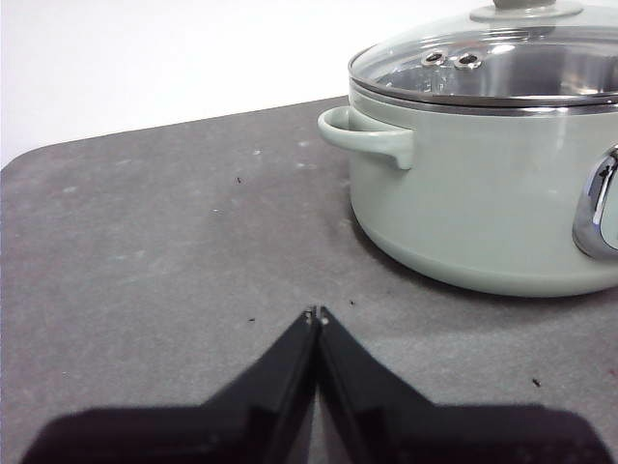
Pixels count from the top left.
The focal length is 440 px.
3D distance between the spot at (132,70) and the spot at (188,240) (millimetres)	412
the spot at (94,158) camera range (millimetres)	640
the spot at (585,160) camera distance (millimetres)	223
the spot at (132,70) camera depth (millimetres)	688
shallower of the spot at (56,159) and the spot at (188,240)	spot at (188,240)
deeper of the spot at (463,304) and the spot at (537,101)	spot at (463,304)
